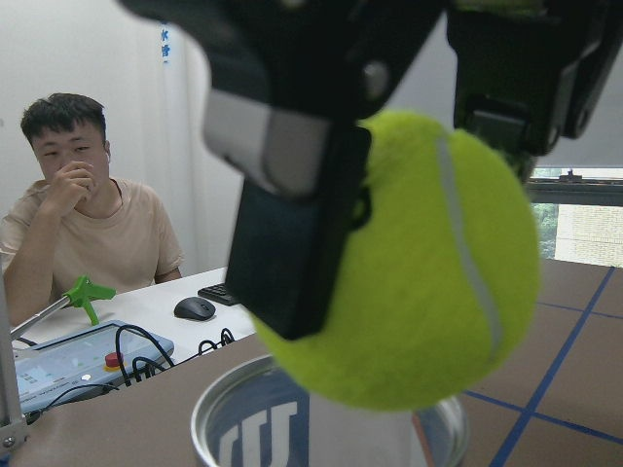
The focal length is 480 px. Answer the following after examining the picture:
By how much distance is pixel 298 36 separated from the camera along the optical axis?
0.111m

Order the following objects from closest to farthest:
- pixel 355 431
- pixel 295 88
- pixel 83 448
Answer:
pixel 295 88 → pixel 355 431 → pixel 83 448

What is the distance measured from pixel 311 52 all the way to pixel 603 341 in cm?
76.0

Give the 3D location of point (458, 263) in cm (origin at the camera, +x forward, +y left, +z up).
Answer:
(14.2, -3.3, -0.8)

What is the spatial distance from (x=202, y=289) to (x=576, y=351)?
93.2cm

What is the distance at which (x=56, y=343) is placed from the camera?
928 mm

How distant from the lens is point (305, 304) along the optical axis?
0.441ft

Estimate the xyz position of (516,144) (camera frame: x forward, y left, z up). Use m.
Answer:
(0.242, -0.086, 0.047)

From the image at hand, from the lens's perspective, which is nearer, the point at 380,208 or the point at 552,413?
the point at 380,208

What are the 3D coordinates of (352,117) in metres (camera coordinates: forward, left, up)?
(0.124, -0.001, 0.031)

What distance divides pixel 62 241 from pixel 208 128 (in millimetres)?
1303

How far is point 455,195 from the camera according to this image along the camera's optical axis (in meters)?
0.144

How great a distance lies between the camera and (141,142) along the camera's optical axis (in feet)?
6.805

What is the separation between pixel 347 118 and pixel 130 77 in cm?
219.9

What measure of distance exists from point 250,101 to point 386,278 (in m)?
0.061

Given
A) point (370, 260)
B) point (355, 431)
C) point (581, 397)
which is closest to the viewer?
point (370, 260)

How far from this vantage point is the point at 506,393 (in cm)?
57.5

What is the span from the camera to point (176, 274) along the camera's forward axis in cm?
150.0

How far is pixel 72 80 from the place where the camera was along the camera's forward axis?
184.5cm

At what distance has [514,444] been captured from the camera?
18.68 inches

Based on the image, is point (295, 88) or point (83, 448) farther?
point (83, 448)

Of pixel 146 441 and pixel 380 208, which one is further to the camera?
pixel 146 441

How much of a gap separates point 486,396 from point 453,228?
486mm
